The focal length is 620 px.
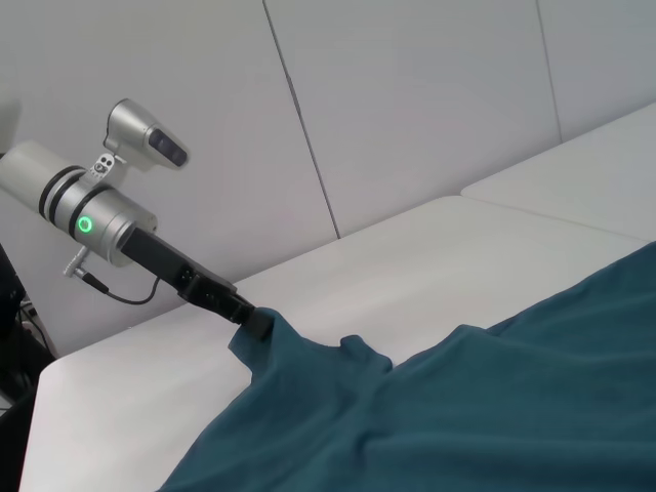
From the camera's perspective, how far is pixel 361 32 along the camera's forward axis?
81.9 centimetres

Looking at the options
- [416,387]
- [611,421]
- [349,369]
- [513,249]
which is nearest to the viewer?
[611,421]

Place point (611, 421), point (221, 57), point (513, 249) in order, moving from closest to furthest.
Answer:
point (611, 421)
point (513, 249)
point (221, 57)

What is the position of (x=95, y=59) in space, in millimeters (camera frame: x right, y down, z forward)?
(-273, -217, 719)

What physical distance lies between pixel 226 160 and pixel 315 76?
160mm

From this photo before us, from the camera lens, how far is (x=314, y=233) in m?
0.868

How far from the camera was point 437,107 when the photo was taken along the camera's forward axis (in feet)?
2.887

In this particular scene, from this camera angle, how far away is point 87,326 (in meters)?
0.796

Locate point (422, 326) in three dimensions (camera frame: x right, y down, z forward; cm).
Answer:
(8.0, 7.0, 56.2)

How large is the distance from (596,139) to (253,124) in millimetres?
494

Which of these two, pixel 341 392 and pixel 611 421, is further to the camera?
pixel 341 392

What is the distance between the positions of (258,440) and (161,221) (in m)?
0.419

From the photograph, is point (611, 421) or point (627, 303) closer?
point (611, 421)

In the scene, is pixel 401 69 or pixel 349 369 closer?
pixel 349 369

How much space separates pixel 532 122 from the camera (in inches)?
36.82

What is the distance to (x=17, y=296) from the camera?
1.471 meters

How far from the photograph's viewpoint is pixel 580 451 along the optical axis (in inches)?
13.78

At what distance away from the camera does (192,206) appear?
2.641 ft

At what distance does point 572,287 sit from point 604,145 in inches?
17.03

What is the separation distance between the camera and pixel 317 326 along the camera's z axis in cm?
63.3

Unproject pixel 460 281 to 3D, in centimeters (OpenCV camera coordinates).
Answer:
(12.7, 3.2, 62.3)

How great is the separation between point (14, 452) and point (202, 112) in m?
0.451

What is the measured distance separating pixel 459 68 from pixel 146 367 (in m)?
0.574
